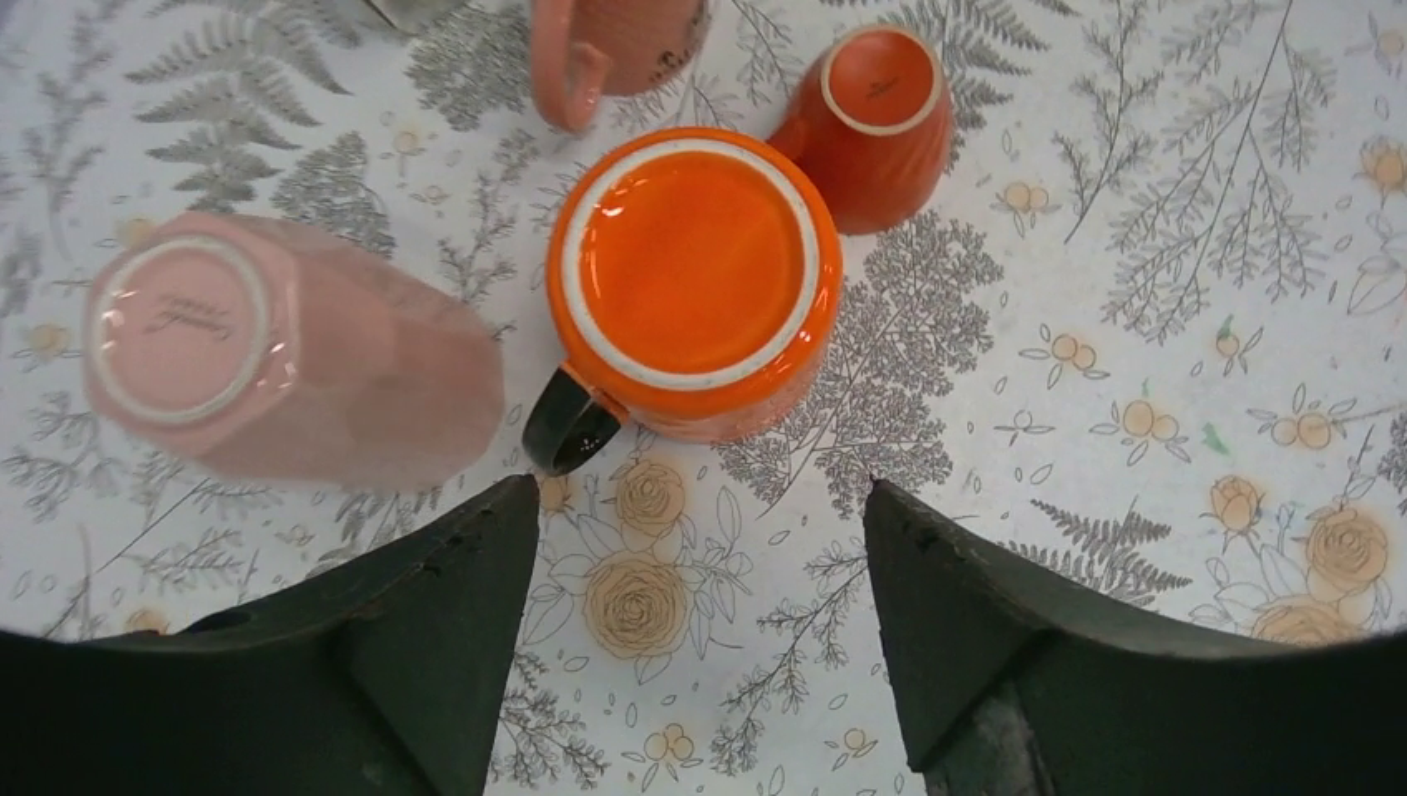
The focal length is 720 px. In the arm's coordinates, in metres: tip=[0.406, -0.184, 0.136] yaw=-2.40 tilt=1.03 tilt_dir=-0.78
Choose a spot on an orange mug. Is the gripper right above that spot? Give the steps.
Orange mug: pixel (696, 277)
Spot straight below the gripper: (730, 504)
Error right in the image: about -0.003 m
Error up in the image: about 0.059 m
Image right, in the arm's axes = (cos(yaw), sin(yaw)) = (cos(-2.40), sin(-2.40)) = (-0.737, -0.675)
Image up, in the arm's axes = (-sin(yaw), cos(yaw)) = (0.675, -0.737)
Move = error right * image right + error up * image up = -0.003 * (-0.737, -0.675) + 0.059 * (0.675, -0.737) = (0.042, -0.041) m
Goal = tip + move = (0.406, -0.184) + (0.042, -0.041) = (0.448, -0.225) m
Distance to move = sqrt(0.042^2 + (-0.041)^2) = 0.059 m
Lined up (within 0.02 m)? 0.059 >= 0.02, so no
